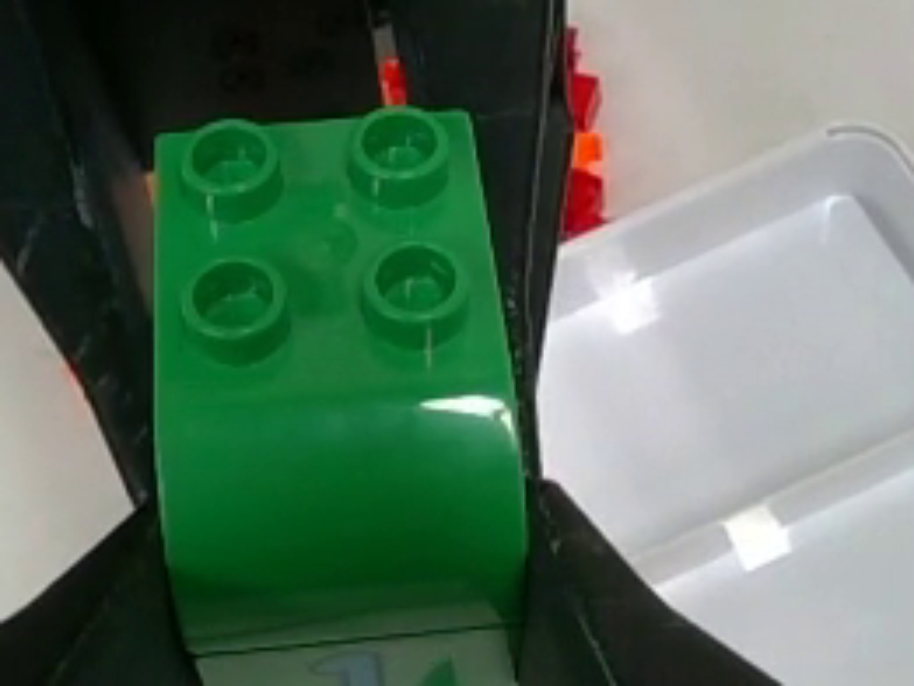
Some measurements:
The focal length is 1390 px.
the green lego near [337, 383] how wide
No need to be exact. Approx. 3 cm
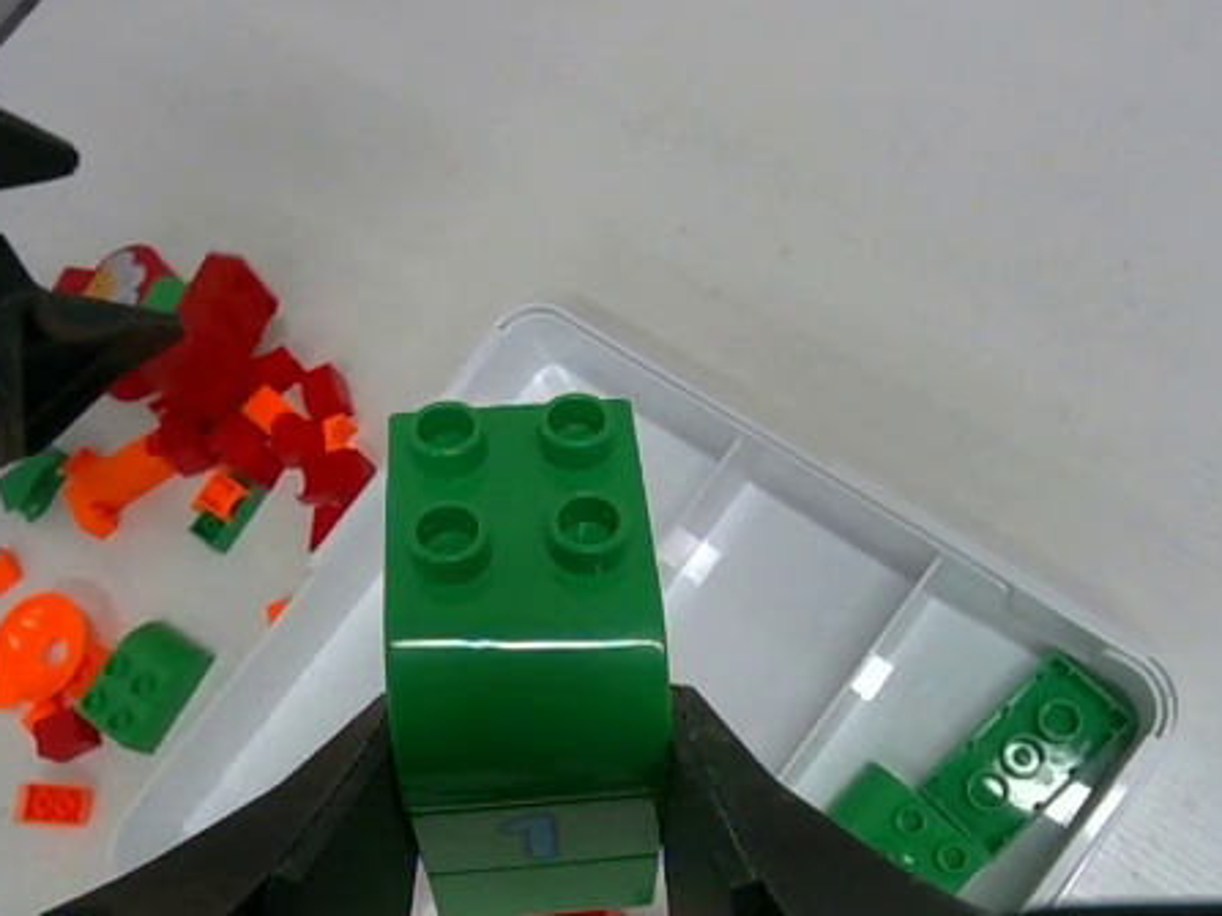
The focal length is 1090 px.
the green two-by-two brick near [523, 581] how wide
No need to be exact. Approx. 3 cm
